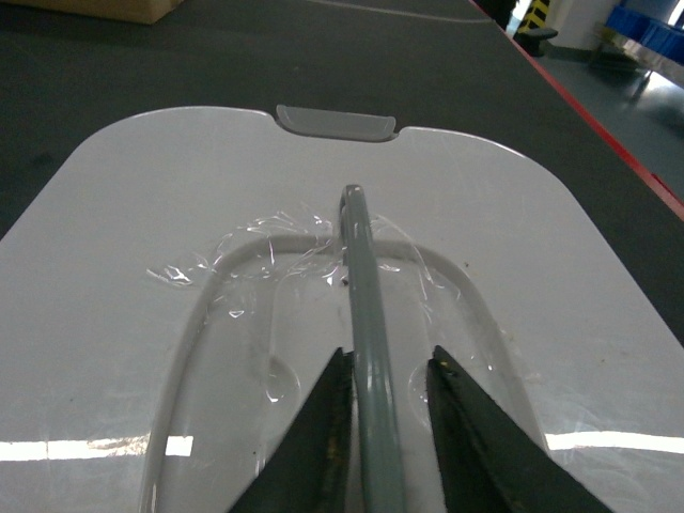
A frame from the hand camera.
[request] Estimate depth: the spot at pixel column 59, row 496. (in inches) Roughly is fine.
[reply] ~4 in
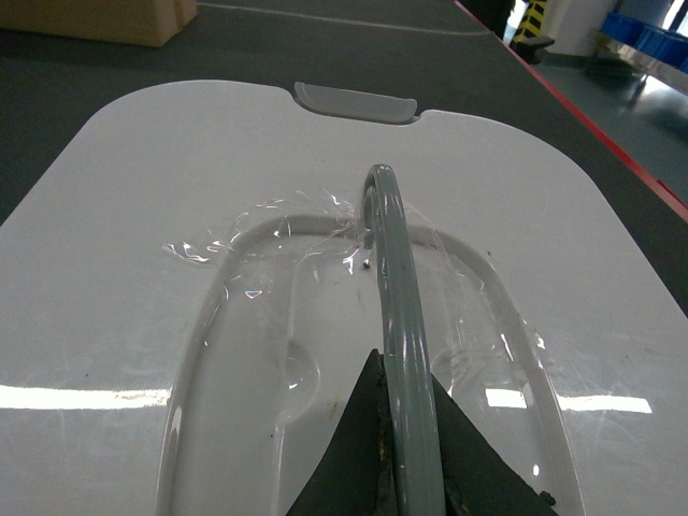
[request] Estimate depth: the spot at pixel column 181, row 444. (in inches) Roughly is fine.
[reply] ~4 in
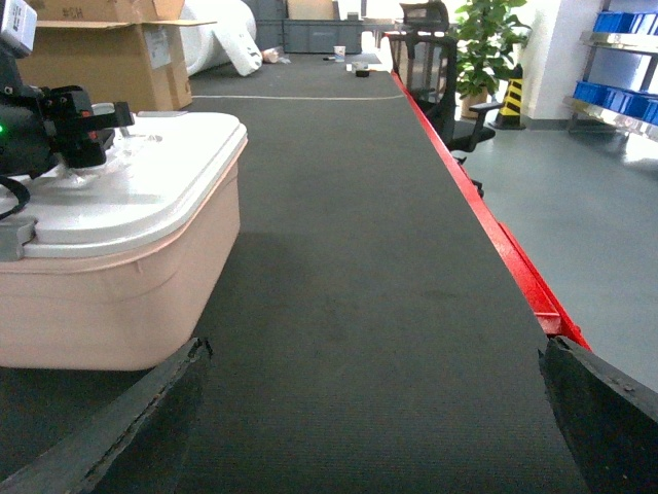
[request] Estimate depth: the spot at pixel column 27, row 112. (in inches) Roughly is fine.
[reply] ~12 in
